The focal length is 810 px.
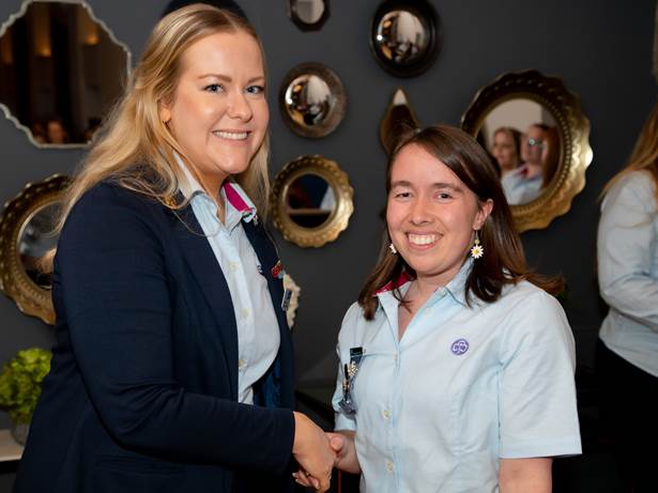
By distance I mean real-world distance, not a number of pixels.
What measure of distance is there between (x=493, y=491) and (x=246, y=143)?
33.2 inches

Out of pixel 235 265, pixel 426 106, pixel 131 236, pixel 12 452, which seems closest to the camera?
pixel 131 236

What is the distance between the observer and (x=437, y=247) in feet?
5.51

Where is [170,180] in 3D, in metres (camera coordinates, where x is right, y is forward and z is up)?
(-0.30, 1.54, 0.13)

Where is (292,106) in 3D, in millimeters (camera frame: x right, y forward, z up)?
(-158, 3498, 608)

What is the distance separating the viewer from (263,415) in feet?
4.79

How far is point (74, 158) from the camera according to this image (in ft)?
10.6

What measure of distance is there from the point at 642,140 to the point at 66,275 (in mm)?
2188

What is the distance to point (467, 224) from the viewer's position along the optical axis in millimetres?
1683

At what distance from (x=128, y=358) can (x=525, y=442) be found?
0.74m

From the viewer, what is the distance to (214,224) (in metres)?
1.61

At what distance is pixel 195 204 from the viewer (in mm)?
1593

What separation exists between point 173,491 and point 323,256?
226 cm

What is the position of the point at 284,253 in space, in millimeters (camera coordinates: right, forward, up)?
(-200, 3597, -33)

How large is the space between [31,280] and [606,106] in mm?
2882

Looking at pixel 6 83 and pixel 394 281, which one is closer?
pixel 394 281

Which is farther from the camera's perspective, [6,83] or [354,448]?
[6,83]

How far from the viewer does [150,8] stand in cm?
330

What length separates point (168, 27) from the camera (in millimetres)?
1550

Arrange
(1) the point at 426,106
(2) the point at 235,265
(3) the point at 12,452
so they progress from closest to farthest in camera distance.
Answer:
1. (2) the point at 235,265
2. (3) the point at 12,452
3. (1) the point at 426,106

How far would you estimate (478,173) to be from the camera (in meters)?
1.67

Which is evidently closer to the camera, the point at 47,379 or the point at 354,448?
the point at 47,379

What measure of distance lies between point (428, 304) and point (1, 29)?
7.22 ft
